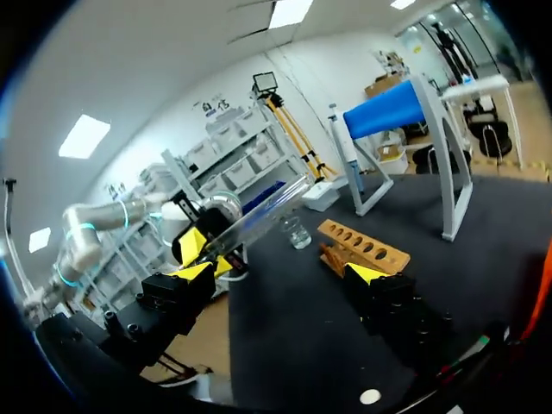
### Estimate how far from the lens the point at (261,114) is. (in cm) Tell me briefly.
Depth: 186 centimetres.

### Less than 20 centimetres from the camera: is that where the point at (340,304) is? (yes/no)
no

### Estimate depth: the point at (328,53). (in cm) Tell me briefly.
Roughly 246 centimetres from the viewpoint.

### Estimate depth: the point at (399,239). (in cm) Answer in a sentence.
I'd estimate 31 centimetres.

